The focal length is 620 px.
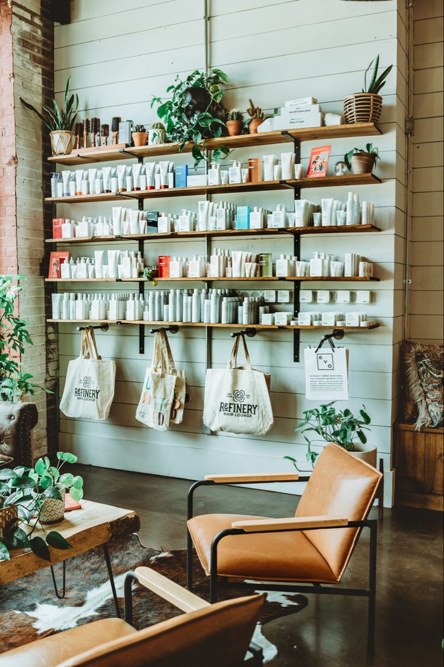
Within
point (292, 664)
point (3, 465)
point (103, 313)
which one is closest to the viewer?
point (292, 664)

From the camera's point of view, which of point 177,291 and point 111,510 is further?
point 177,291

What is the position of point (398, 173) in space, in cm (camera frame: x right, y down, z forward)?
(115, -104, 406)

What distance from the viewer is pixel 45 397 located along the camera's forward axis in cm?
514

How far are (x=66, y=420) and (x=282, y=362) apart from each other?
1987mm

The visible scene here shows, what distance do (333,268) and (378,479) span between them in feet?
5.99

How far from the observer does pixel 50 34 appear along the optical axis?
5.11 metres

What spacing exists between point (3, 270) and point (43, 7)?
7.02 ft

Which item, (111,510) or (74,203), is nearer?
(111,510)

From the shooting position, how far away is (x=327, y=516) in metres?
2.57

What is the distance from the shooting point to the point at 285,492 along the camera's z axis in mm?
4352

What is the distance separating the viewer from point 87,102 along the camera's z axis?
501 centimetres

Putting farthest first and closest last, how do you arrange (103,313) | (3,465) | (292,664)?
(103,313) → (3,465) → (292,664)

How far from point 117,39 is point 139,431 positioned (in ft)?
10.0

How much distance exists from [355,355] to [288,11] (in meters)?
2.38

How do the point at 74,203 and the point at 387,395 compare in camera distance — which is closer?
the point at 387,395

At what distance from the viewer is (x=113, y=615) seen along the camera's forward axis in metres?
2.69

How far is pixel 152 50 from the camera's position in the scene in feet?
15.5

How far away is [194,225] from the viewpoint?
4.41m

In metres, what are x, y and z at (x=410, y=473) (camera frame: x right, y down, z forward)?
(1.24, 0.92, 4.09)

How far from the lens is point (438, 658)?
94.7 inches

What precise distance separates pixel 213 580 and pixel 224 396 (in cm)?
194

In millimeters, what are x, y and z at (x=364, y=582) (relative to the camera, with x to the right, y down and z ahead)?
(697, 1217, 3047)
